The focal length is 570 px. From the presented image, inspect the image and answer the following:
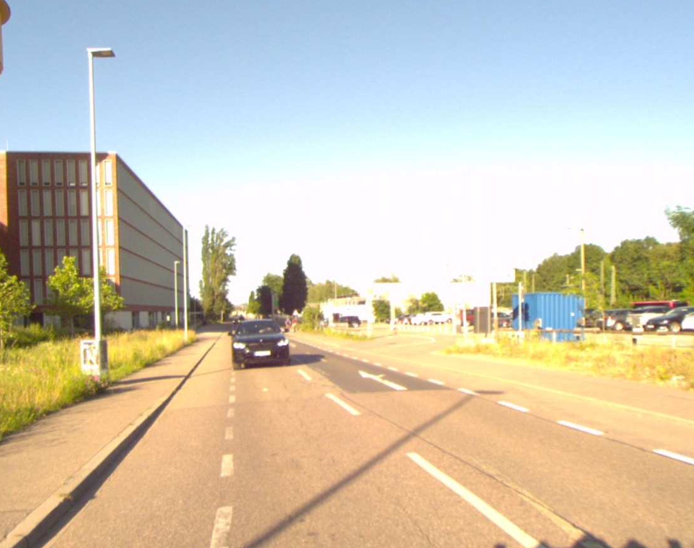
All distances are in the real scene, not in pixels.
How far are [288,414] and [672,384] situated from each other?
8306mm

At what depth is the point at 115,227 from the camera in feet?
219

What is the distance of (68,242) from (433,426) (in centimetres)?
6633

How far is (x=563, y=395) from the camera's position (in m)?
12.0

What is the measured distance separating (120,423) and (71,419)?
1.28 m

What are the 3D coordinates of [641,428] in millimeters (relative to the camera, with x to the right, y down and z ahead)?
(4455, 2358, 8609)

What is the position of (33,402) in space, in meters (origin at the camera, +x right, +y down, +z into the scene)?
(-6.29, 2.59, 11.14)

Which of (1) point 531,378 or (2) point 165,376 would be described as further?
(2) point 165,376

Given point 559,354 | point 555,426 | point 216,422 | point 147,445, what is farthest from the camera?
point 559,354

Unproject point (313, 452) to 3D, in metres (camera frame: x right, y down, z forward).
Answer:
(-0.43, 2.33, 7.23)

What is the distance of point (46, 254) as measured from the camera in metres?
65.3

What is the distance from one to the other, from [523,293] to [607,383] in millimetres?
10651

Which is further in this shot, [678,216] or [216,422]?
[678,216]

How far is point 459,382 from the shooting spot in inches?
583

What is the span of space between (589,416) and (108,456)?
7613 mm

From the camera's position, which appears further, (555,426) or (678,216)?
(678,216)

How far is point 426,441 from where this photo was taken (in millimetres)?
7577

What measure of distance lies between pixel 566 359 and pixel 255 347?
967 cm

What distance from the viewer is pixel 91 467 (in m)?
6.64

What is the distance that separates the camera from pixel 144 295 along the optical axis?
78366 millimetres

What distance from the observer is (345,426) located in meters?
8.83

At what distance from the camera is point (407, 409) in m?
10.4

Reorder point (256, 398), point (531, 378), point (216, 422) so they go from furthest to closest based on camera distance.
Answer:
point (531, 378)
point (256, 398)
point (216, 422)
